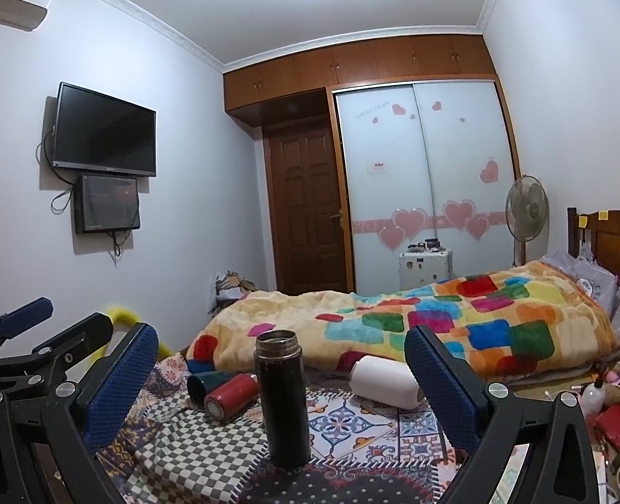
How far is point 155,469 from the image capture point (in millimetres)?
314

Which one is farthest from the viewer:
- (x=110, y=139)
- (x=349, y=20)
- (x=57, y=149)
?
(x=349, y=20)

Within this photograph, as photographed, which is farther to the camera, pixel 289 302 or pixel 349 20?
pixel 349 20

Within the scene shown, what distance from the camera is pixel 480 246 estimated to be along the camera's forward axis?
2.11m

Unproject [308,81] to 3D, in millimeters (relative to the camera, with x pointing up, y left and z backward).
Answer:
(1505, -15, -2312)

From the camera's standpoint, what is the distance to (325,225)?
3.08 metres

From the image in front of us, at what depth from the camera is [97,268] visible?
122.1 cm

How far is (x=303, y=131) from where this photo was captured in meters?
3.03

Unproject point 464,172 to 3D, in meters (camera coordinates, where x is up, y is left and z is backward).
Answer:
(0.626, -1.261, -2.089)

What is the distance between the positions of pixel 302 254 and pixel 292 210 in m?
0.49

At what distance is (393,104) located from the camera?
2.18 meters

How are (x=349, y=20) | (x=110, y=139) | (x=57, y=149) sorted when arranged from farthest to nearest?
(x=349, y=20) > (x=110, y=139) > (x=57, y=149)

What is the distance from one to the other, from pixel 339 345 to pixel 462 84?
2.37 m

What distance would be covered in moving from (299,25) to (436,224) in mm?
1990

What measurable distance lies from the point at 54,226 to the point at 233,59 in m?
2.31

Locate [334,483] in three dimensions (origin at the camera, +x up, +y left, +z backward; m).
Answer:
(-0.312, -0.043, -0.308)

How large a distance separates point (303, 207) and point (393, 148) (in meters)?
1.23

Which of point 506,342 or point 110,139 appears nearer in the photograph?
point 506,342

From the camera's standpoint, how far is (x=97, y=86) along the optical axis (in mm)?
1135

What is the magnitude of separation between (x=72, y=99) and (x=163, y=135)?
0.82 meters

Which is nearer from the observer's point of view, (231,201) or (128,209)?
(128,209)

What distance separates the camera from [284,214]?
3201mm

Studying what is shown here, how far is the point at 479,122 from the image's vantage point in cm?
198.4
